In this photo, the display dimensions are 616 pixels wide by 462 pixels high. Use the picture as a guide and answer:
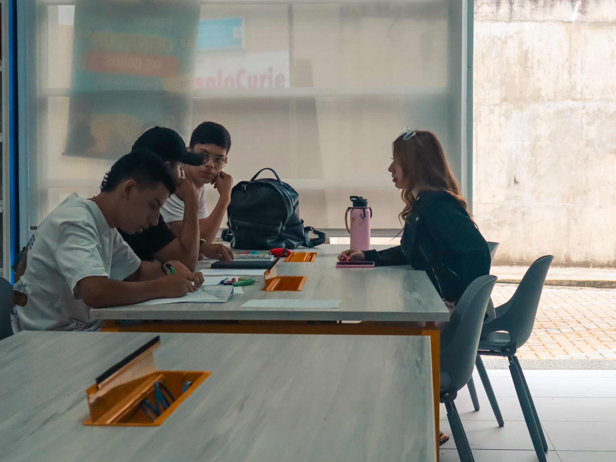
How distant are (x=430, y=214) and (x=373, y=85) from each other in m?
1.57

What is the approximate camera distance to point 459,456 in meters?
1.76

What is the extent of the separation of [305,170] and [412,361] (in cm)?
264

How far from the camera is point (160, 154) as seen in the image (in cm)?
224

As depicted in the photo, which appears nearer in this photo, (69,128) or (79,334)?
(79,334)

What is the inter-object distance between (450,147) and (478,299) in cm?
198

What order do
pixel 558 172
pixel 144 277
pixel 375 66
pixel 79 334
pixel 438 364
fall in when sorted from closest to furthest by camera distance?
pixel 79 334, pixel 438 364, pixel 144 277, pixel 375 66, pixel 558 172

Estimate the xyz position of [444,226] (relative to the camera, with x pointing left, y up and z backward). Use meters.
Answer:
(-0.49, 0.02, -2.18)

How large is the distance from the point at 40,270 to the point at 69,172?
224 cm

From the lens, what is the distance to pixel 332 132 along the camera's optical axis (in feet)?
11.8

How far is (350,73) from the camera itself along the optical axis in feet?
11.7

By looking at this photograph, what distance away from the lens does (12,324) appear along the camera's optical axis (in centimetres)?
169

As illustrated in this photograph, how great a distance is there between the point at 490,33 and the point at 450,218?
573 centimetres

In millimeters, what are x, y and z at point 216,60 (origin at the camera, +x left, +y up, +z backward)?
(546, 1018, -3622)

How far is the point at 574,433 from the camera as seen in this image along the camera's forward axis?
2468 mm

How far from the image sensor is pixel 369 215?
9.18 ft

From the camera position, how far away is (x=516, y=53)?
7158mm

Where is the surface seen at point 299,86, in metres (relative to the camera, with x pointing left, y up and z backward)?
(0.05, 0.86, -3.60)

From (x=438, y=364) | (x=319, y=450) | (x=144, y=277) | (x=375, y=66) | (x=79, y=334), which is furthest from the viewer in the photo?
(x=375, y=66)

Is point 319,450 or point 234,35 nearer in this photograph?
point 319,450

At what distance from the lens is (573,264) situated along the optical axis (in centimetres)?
709

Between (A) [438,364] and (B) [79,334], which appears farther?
(A) [438,364]

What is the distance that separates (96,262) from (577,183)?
261 inches
